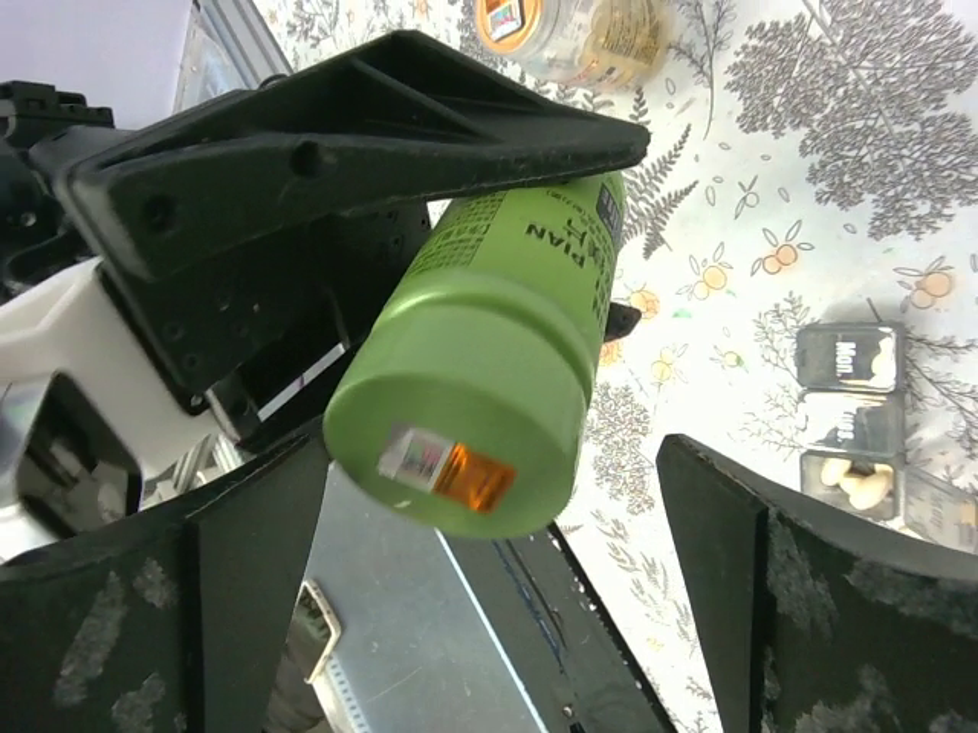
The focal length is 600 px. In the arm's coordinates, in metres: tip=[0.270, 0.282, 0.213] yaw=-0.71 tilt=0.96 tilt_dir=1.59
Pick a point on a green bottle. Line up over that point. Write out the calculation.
Green bottle: at (456, 411)
Where the gripper would land: (487, 450)
Offset right in the picture ~ 0.026 m, ignoring height (the point only appears left of the landing spot because of the viewpoint)
Offset up in the picture ~ 0.022 m
Picture right, in the arm's axes = (cos(yaw), sin(yaw)) = (cos(-0.71), sin(-0.71)) = (0.758, -0.652)
Picture up, in the arm's axes = (-sin(yaw), cos(yaw)) = (0.652, 0.758)
Move = offset right * picture right + offset up * picture up = 0.026 * (0.758, -0.652) + 0.022 * (0.652, 0.758) = (0.034, 0.000) m
Target = tip + move = (0.270, 0.282) + (0.034, 0.000) = (0.304, 0.282) m
Length of the move = sqrt(0.034**2 + 0.000**2) = 0.034 m
Already lined up (within 0.02 m)? 0.034 >= 0.02, so no
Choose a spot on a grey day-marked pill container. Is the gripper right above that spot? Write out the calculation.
Grey day-marked pill container: at (858, 358)
Where the gripper would land: (487, 450)
Offset right in the picture ~ 0.041 m
Offset up in the picture ~ 0.002 m
Picture right, in the arm's axes = (cos(yaw), sin(yaw)) = (cos(-0.71), sin(-0.71)) = (0.758, -0.652)
Picture up, in the arm's axes = (-sin(yaw), cos(yaw)) = (0.652, 0.758)
Move = offset right * picture right + offset up * picture up = 0.041 * (0.758, -0.652) + 0.002 * (0.652, 0.758) = (0.032, -0.025) m
Target = tip + move = (0.270, 0.282) + (0.032, -0.025) = (0.302, 0.257) m
Length of the move = sqrt(0.032**2 + (-0.025)**2) = 0.041 m
Lined up (within 0.02 m)? 0.041 >= 0.02, so no
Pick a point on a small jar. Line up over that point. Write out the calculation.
Small jar: at (596, 45)
Where the gripper would land: (487, 450)
Offset right in the picture ~ -0.067 m, ignoring height (the point only appears right of the landing spot because of the viewpoint)
Offset up in the picture ~ 0.136 m
Picture right, in the arm's axes = (cos(yaw), sin(yaw)) = (cos(-0.71), sin(-0.71)) = (0.758, -0.652)
Picture up, in the arm's axes = (-sin(yaw), cos(yaw)) = (0.652, 0.758)
Move = offset right * picture right + offset up * picture up = -0.067 * (0.758, -0.652) + 0.136 * (0.652, 0.758) = (0.038, 0.147) m
Target = tip + move = (0.270, 0.282) + (0.038, 0.147) = (0.308, 0.429) m
Length of the move = sqrt(0.038**2 + 0.147**2) = 0.152 m
Already lined up (within 0.02 m)? 0.152 >= 0.02, so no
